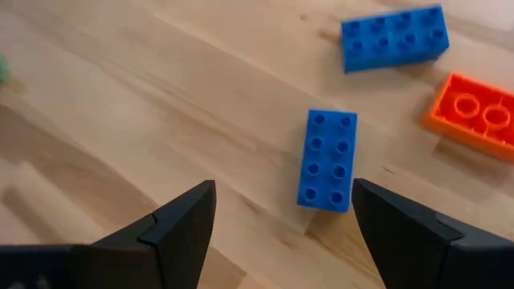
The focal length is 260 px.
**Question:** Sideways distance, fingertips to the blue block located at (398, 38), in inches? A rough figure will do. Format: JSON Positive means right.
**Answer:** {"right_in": 3}

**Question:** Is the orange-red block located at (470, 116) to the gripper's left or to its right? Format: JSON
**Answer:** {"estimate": "right"}

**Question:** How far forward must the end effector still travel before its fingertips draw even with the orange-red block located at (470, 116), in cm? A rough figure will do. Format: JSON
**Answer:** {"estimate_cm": 5}

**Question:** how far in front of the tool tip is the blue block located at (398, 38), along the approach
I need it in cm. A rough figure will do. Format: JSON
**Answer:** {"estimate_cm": 9}

